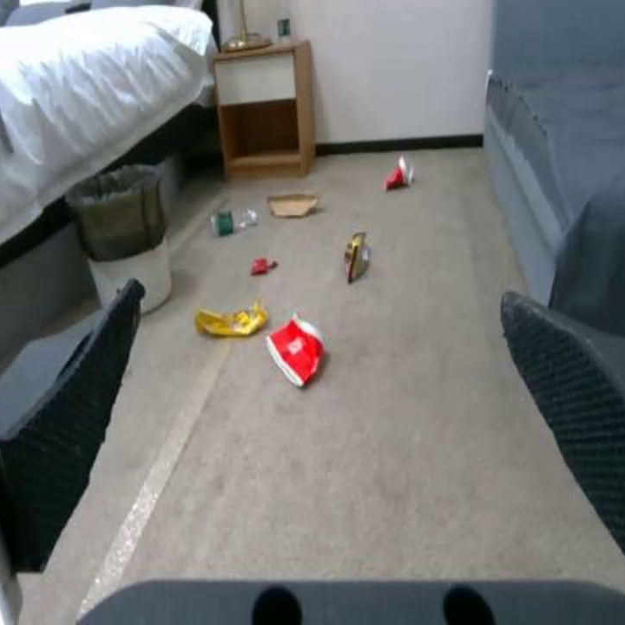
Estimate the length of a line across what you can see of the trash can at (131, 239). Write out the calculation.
Real size ≈ 19.5 cm
Edge pixels: (87, 255), (164, 229)
Size in pixels = sqrt((164 - 87)^2 + (255 - 229)^2) = 81 px
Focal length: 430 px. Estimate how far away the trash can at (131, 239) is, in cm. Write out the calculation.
Depth = focal length * real size / size in pixels = 430 * 19.5 / 81 = 103.5 cm
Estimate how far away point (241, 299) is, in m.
1.17
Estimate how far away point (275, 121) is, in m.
2.11
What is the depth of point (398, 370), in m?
0.87
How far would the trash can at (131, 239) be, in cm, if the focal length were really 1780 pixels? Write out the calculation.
Depth = focal length * real size / size in pixels = 1780 * 19.5 / 81 = 428.5 cm
